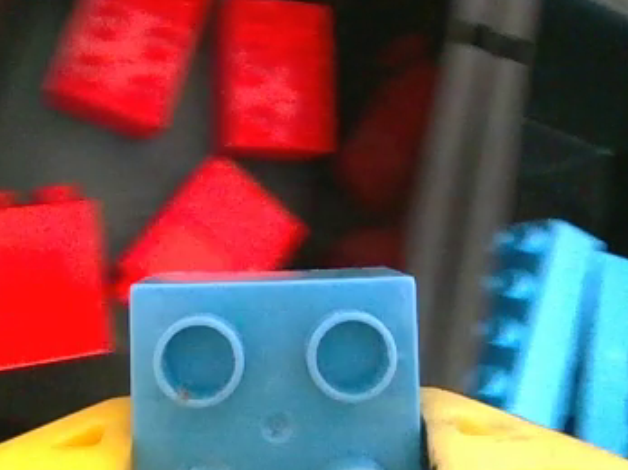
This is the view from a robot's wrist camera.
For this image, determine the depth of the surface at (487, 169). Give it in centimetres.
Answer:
About 17.0 cm
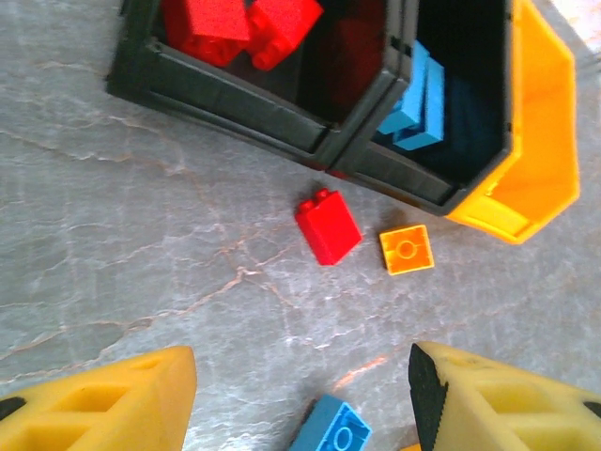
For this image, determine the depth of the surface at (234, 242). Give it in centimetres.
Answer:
About 21.1 cm
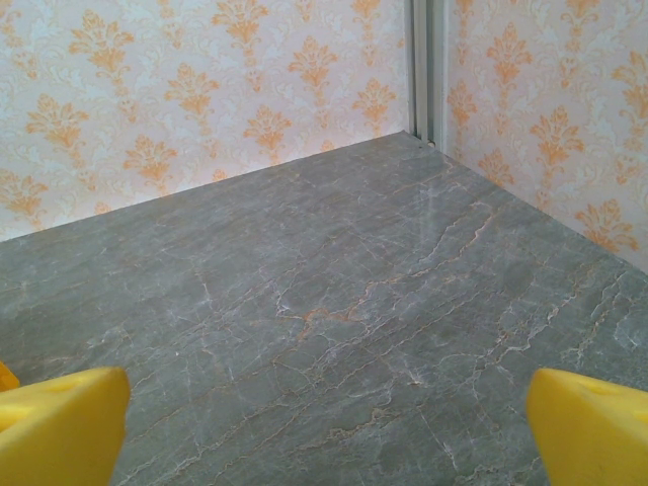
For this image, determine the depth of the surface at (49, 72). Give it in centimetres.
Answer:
About 38.6 cm
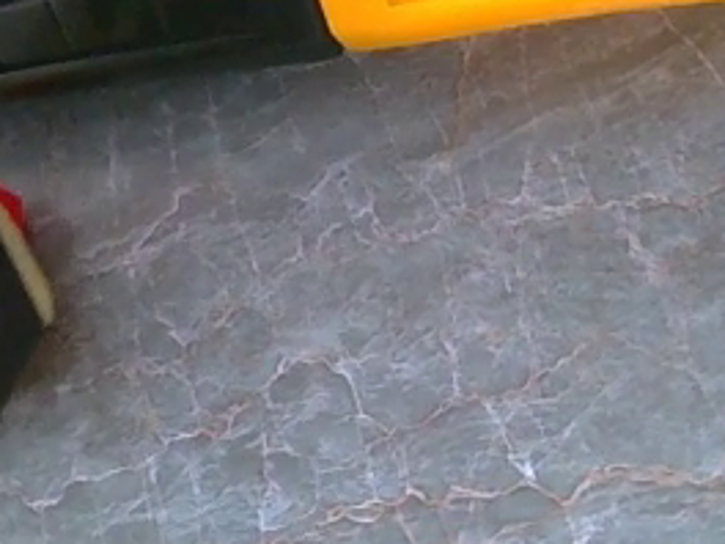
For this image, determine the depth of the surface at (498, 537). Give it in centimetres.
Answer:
About 22.0 cm
